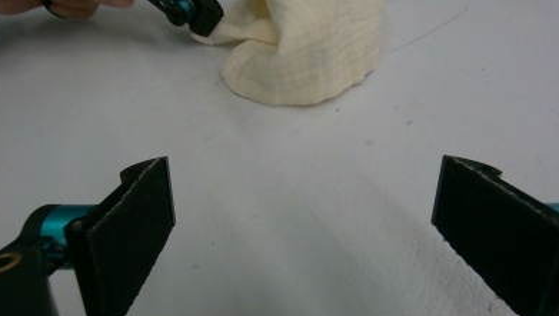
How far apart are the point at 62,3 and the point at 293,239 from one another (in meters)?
0.265

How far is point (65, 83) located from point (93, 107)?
0.139 ft

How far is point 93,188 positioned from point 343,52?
17.0 centimetres

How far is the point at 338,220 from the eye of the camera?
0.491 ft

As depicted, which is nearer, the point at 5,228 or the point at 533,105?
the point at 5,228

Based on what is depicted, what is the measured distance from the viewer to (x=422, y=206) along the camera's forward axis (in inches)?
6.09

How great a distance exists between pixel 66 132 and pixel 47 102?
0.039 m

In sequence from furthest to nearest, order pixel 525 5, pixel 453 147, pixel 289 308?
pixel 525 5 → pixel 453 147 → pixel 289 308

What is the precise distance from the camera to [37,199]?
0.517 feet

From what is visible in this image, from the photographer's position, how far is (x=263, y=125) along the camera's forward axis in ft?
0.628

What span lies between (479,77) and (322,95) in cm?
11.7

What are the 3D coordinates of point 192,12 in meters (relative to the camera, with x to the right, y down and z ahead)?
(-0.064, -0.107, 0.226)

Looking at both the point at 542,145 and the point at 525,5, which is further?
the point at 525,5

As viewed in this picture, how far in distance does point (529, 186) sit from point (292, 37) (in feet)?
0.495

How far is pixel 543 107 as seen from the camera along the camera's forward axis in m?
0.201

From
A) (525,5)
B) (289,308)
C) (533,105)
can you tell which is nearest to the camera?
(289,308)

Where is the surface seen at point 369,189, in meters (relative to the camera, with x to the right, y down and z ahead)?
(0.046, 0.016, 0.161)

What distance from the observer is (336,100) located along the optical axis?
8.13 inches

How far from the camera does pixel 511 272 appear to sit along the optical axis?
0.072m

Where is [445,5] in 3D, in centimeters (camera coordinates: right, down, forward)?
(15.5, -14.3, 29.4)

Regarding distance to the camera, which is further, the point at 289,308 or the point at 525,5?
the point at 525,5

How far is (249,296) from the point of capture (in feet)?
0.417

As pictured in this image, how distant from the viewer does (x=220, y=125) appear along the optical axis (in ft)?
0.628
